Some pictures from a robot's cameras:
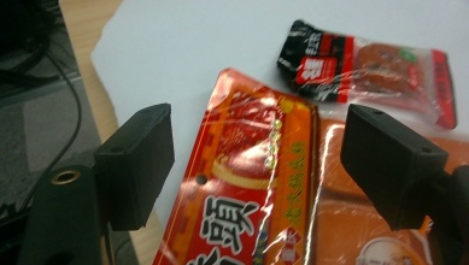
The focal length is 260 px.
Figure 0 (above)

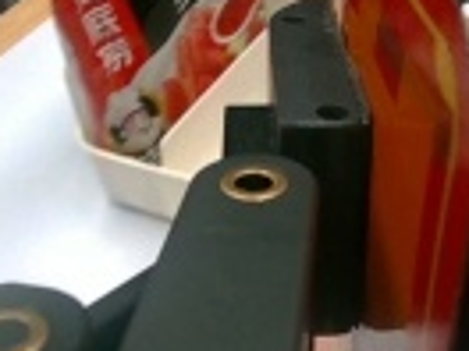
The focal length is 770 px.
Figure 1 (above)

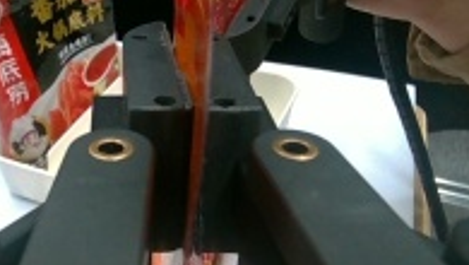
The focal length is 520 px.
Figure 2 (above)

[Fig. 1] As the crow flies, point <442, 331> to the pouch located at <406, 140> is 1.9 centimetres.
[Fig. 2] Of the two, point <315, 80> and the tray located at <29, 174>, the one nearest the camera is the tray located at <29, 174>.
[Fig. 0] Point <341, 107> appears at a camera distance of 21.8 centimetres.
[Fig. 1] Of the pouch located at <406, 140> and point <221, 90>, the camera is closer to the pouch located at <406, 140>.
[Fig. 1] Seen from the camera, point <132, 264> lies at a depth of 43.9 centimetres.
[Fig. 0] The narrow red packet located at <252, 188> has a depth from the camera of 17.0 centimetres.
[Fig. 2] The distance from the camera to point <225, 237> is 8.7 centimetres.
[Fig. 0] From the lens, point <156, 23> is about 29.1 centimetres away.
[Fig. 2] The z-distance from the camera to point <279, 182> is 7.2 centimetres.
